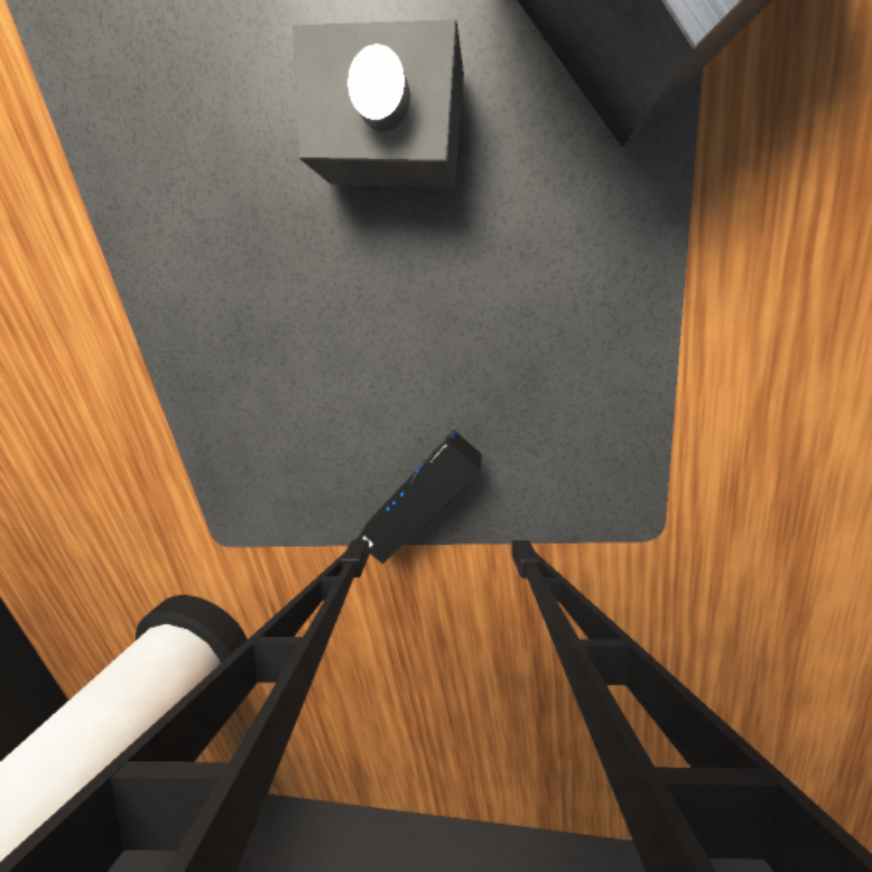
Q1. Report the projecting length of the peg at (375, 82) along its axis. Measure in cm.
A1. 0.9cm.

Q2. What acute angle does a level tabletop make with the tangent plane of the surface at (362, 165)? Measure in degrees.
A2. 88 deg.

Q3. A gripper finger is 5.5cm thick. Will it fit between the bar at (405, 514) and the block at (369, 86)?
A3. Yes.

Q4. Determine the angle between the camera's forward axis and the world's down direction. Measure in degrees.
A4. 21 deg.

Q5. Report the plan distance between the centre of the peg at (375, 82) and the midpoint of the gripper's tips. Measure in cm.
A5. 16.8cm.

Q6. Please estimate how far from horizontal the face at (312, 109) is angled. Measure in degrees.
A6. 0 deg.

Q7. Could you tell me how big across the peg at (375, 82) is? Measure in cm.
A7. 2.1cm.

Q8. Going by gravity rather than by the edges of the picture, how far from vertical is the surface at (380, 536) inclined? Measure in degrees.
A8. 90 deg.

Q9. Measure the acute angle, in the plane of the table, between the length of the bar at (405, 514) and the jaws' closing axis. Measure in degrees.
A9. 50 deg.

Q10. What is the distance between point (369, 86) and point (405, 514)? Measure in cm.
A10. 18.4cm.

